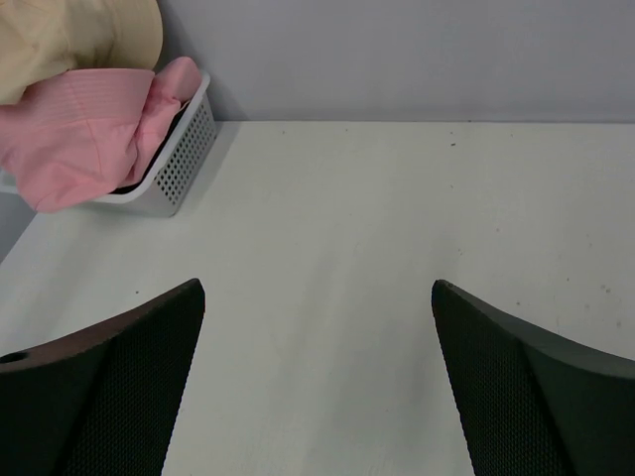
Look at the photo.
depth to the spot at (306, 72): 56.7 cm.
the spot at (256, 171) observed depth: 61.8 cm.
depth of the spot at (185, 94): 57.4 cm.
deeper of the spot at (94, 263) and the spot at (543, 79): The spot at (94, 263).
